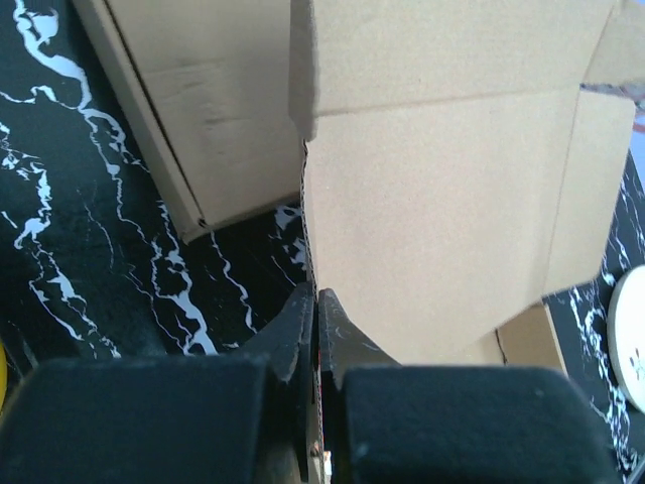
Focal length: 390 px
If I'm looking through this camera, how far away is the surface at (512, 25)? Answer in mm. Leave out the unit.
205
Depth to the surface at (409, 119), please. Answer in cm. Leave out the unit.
19
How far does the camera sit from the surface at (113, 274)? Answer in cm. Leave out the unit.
25
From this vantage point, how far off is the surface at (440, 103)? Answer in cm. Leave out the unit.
20
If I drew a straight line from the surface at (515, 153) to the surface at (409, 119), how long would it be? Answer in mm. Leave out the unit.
99
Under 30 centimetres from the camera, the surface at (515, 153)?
yes
